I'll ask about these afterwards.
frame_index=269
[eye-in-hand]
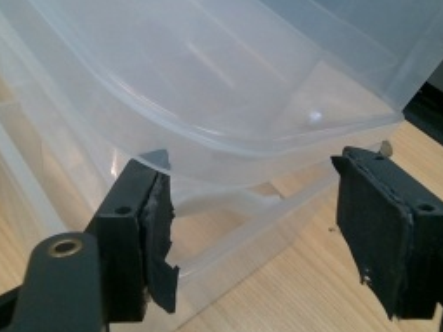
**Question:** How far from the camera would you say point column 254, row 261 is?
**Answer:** 0.235m

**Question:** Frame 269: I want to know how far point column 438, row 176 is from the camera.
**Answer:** 0.378m

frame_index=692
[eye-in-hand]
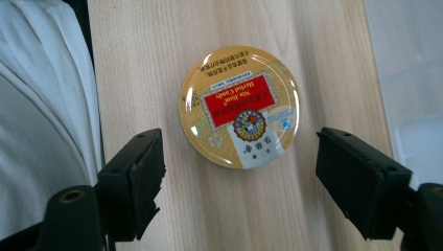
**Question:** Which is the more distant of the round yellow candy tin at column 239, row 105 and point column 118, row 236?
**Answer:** the round yellow candy tin at column 239, row 105

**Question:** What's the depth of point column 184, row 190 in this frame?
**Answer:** 0.143m

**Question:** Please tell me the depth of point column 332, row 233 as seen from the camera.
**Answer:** 0.146m

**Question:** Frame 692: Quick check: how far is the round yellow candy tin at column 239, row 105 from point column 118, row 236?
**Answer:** 0.082m

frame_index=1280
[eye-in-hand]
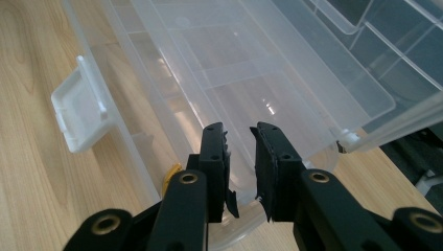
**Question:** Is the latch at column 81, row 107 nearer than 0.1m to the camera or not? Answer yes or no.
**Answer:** no

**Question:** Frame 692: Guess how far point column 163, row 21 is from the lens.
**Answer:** 0.151m

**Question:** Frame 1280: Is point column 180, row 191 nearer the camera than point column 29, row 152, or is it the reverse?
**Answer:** point column 180, row 191

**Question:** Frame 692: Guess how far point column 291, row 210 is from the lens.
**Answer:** 0.146m

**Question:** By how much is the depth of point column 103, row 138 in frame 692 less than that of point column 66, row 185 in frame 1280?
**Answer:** 0.081m

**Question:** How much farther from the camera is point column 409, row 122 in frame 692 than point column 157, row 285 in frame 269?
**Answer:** 0.076m

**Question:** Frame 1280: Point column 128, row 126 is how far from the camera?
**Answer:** 0.280m

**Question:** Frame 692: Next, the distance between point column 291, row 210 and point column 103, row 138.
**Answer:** 0.128m

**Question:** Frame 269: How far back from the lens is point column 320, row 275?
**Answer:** 0.259m

